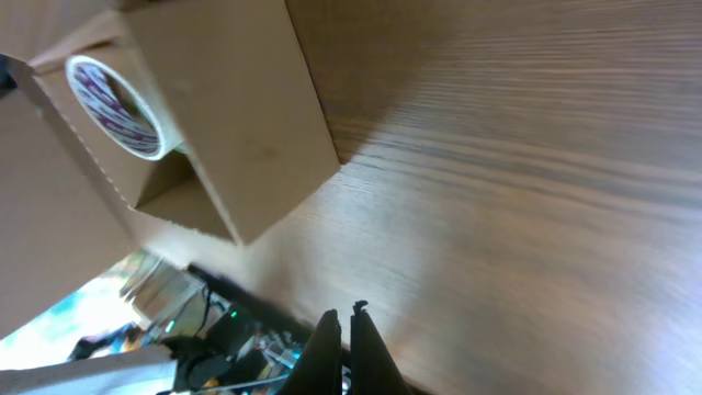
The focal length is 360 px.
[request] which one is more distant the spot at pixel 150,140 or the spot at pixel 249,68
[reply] The spot at pixel 150,140
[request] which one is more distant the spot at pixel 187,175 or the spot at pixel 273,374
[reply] The spot at pixel 273,374
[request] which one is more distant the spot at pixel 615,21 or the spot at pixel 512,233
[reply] The spot at pixel 512,233
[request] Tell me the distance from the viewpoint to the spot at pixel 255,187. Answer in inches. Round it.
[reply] 8 inches
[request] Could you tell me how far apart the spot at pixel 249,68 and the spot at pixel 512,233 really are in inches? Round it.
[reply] 7 inches
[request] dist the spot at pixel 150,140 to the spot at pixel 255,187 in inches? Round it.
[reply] 5 inches
